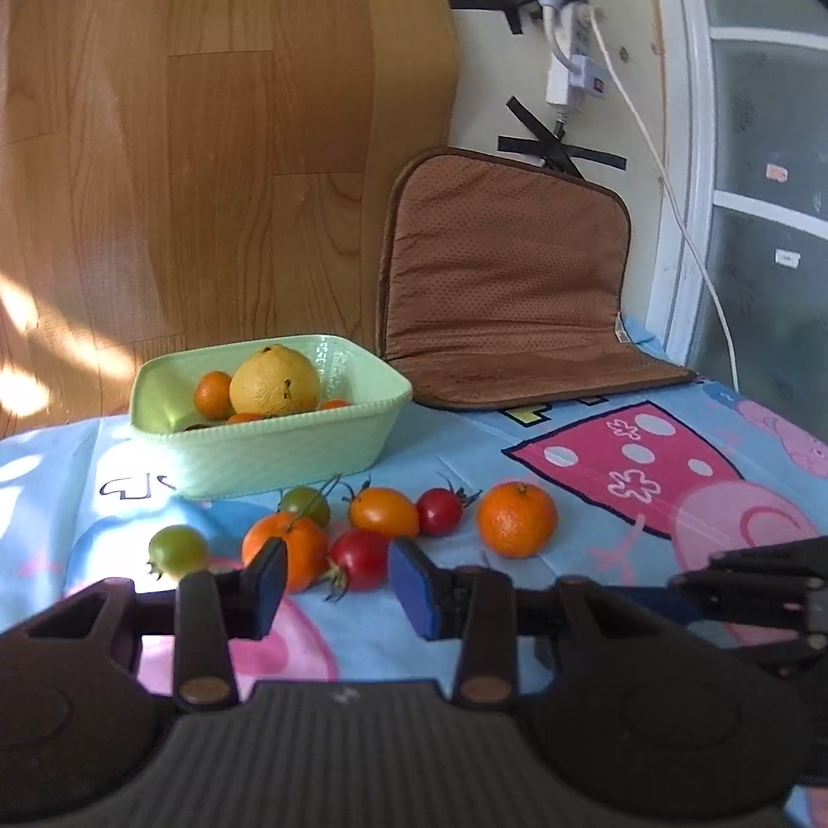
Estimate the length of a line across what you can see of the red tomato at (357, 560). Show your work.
Actual span ~ 2.8 cm
Edge pixels: (356, 590), (360, 529)
Span in the image = sqrt((360 - 356)**2 + (590 - 529)**2) = 61 px
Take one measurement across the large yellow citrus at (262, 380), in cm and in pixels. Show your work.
Actual span ~ 6.4 cm
Edge pixels: (231, 380), (318, 380)
Span in the image = 318 - 231 = 87 px
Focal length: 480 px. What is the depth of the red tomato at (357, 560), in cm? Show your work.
Depth = focal length * actual span / span in the image = 480 * 2.8 / 61 = 22.0 cm
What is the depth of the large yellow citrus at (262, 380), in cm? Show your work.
Depth = focal length * actual span / span in the image = 480 * 6.4 / 87 = 35.3 cm
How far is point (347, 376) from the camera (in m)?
0.38
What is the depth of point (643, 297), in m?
0.62
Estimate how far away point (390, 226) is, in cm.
43.4
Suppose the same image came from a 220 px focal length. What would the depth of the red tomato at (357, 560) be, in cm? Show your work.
Depth = focal length * actual span / span in the image = 220 * 2.8 / 61 = 10.1 cm
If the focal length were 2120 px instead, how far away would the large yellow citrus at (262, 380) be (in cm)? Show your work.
Depth = focal length * actual span / span in the image = 2120 * 6.4 / 87 = 156.0 cm
